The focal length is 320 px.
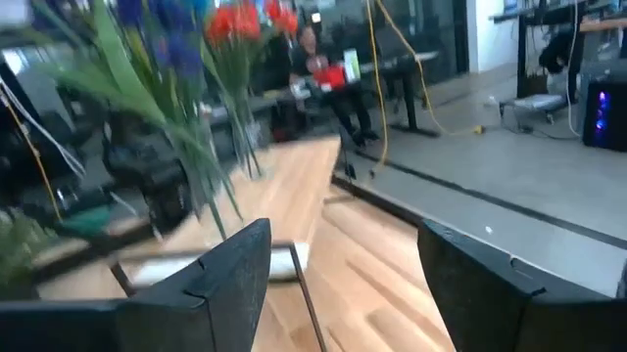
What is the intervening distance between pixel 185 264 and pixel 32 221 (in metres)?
0.458

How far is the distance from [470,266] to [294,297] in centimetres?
44.3

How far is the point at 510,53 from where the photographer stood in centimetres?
507.3

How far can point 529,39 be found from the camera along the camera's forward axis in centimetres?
312.3

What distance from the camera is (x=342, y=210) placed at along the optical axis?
0.687 meters

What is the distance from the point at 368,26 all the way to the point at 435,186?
8.247ft

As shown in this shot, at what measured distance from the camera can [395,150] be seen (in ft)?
10.821

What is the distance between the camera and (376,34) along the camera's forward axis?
4.037 m

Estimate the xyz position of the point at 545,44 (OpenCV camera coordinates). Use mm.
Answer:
(2260, -1322, 3141)

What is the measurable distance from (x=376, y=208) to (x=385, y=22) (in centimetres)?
397.6

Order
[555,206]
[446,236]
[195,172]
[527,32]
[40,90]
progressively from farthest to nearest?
1. [527,32]
2. [40,90]
3. [555,206]
4. [195,172]
5. [446,236]

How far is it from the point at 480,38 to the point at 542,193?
3916 millimetres

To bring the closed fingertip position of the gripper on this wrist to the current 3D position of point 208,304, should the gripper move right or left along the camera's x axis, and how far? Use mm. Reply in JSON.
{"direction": "left", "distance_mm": 31}

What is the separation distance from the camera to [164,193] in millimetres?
737

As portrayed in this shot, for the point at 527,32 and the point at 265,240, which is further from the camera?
the point at 527,32

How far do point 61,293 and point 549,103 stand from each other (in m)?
3.647

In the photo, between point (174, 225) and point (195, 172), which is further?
point (174, 225)

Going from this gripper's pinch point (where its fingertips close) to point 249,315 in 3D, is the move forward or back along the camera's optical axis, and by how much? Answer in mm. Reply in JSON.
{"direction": "back", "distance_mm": 27}

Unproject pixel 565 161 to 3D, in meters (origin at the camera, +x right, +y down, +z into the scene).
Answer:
(1.801, -0.106, 2.296)

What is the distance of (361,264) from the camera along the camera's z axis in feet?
1.689

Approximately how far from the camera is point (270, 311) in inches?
18.33

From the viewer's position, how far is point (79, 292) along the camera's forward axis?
2.049ft

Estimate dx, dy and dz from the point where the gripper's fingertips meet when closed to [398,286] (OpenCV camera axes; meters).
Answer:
(0.102, 0.140, 0.344)

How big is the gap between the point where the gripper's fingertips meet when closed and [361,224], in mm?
524

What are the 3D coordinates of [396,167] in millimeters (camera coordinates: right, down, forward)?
(703, -79, 2904)

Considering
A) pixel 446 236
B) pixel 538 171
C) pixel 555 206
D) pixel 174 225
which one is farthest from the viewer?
pixel 538 171

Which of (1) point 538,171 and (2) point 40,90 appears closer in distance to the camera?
(1) point 538,171
